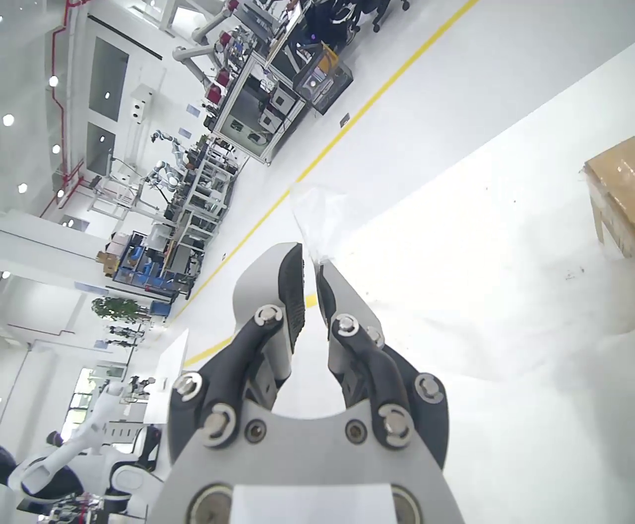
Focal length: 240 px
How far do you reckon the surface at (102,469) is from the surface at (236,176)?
Straight line: 4.557m.
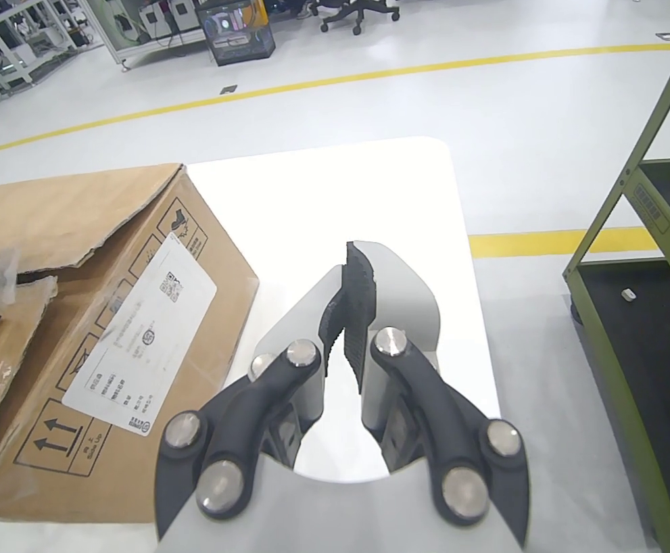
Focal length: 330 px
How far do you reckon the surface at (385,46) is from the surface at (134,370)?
Straight line: 2.594m.
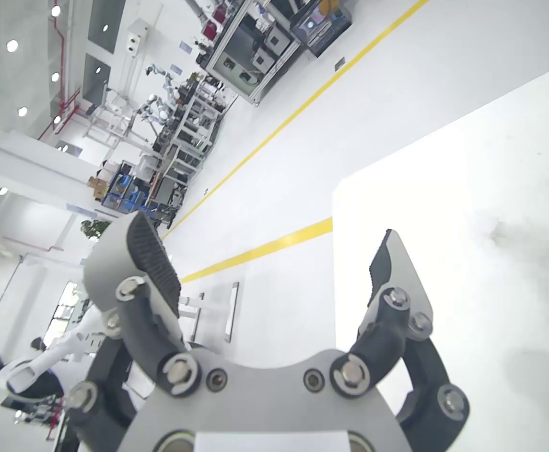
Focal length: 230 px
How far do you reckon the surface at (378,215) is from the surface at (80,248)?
Straight line: 7.253m.
